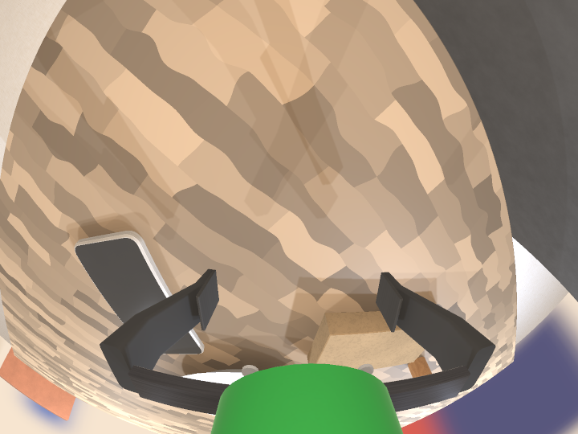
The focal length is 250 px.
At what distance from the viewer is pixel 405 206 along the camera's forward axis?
0.164 m

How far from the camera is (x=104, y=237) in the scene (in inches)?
5.86

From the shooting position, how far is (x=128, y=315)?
187 mm

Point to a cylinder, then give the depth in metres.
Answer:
(419, 367), 0.278 metres

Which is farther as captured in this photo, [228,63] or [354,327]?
[354,327]

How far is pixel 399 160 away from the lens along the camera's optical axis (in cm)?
14.7

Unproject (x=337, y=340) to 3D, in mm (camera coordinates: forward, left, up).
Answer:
(193, -41, -105)

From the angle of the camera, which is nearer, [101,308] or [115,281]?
[115,281]

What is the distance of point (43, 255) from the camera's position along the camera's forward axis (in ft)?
0.521

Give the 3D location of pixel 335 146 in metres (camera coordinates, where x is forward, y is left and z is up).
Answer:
(0.140, -0.027, 0.041)

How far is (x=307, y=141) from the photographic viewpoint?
5.42 inches

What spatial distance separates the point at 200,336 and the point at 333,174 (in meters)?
0.195

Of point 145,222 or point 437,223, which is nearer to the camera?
point 145,222

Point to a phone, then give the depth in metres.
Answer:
[129, 279], 0.166 metres

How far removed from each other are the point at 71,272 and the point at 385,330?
29.5cm

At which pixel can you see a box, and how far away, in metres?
(361, 341), 0.199 metres

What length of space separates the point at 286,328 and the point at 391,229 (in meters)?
0.130

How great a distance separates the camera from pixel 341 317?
206 mm

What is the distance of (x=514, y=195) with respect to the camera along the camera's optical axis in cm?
60.5

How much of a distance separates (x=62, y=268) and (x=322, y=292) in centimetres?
24.5
